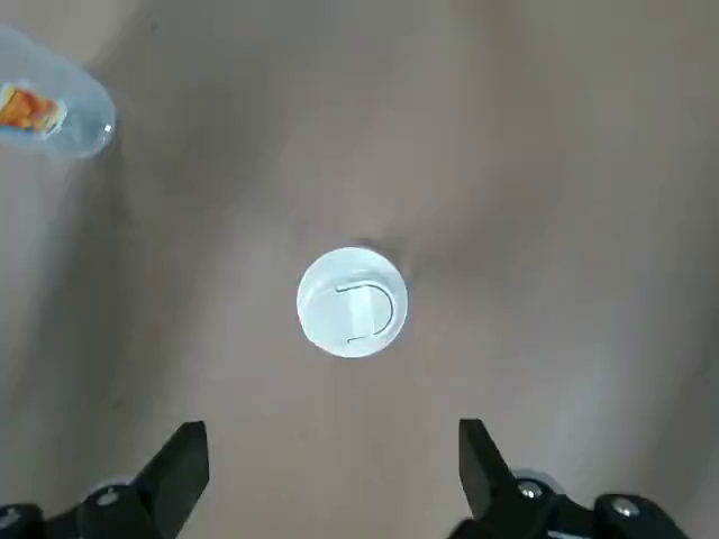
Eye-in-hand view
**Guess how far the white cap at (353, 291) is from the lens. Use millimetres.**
It's about 202 mm away.

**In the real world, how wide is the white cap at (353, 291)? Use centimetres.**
About 5 cm.

